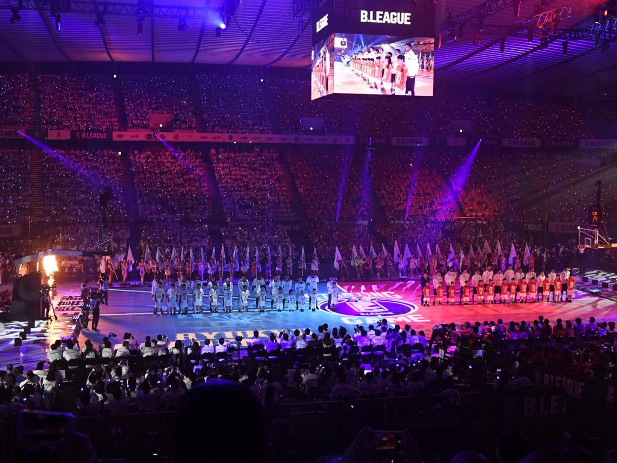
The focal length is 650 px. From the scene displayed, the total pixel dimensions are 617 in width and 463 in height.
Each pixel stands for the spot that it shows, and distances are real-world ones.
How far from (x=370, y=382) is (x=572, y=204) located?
118 ft

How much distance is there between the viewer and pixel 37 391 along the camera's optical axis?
1325 cm

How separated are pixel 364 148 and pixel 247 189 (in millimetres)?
9512

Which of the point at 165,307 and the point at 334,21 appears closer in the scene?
the point at 334,21

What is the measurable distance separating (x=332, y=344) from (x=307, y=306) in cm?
1128

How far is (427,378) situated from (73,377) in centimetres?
786

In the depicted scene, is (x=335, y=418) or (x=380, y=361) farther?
(x=380, y=361)

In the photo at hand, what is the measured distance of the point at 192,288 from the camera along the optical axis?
1097 inches

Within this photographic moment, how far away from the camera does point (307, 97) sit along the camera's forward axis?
48.1m

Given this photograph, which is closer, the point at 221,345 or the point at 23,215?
the point at 221,345

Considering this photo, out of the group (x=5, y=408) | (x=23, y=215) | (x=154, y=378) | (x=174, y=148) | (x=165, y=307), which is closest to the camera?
(x=5, y=408)

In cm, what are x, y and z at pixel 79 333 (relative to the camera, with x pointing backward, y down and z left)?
(-2126, 327, 734)

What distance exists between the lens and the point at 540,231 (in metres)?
40.5

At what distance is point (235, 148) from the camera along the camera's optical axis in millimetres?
45659

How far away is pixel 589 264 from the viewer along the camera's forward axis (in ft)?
126

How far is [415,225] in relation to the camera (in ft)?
133

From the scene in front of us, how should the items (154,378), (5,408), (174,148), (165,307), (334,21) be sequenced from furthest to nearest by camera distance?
(174,148) > (165,307) > (334,21) > (154,378) > (5,408)

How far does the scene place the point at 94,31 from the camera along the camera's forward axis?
112ft

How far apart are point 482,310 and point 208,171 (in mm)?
21748

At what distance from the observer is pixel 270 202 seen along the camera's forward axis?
41.3m

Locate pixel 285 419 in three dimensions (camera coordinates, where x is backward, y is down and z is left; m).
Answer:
(-11.46, 3.26, 0.40)

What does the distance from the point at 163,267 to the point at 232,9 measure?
43.9 feet

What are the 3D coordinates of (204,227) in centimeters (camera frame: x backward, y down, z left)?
(-3823, -21, 604)
